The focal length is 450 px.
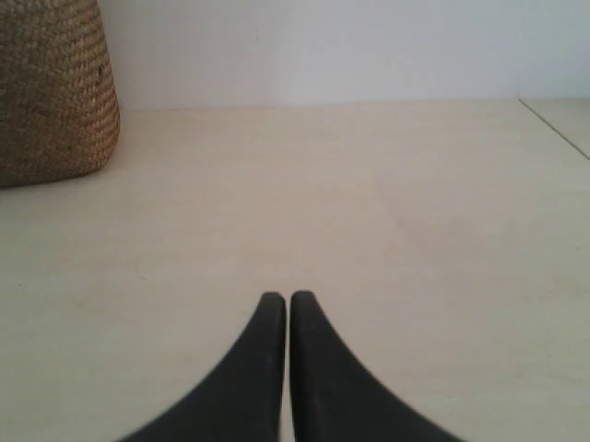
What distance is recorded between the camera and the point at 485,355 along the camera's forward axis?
1.015ft

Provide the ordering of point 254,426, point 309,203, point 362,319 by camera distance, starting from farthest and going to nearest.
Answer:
point 309,203
point 362,319
point 254,426

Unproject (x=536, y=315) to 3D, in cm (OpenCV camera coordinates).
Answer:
(18.0, 8.5, 33.8)

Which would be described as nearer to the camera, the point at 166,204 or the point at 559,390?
the point at 559,390

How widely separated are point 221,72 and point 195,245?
0.31 meters

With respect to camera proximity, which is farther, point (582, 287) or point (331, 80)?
point (331, 80)

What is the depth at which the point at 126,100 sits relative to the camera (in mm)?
655

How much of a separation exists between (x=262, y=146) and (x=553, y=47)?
0.42 meters

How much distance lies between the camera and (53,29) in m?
0.42

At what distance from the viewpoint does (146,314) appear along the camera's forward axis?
34.6 centimetres

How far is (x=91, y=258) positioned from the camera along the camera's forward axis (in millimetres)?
403

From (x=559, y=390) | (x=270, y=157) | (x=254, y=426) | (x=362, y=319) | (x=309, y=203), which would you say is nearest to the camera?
(x=254, y=426)

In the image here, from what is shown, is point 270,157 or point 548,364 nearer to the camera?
point 548,364

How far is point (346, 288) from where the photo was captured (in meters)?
0.36

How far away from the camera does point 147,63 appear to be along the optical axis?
0.62 metres

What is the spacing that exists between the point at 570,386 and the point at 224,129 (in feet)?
1.57

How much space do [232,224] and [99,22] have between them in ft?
0.89

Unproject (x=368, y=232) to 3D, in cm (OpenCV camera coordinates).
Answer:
(7.0, 3.0, 42.4)

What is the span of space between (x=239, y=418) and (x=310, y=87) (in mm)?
619

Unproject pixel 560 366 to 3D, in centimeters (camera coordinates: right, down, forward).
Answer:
(17.6, 10.9, 30.2)

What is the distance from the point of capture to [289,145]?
578 millimetres

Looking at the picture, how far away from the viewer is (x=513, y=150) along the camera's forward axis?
551mm

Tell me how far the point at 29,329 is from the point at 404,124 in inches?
19.21
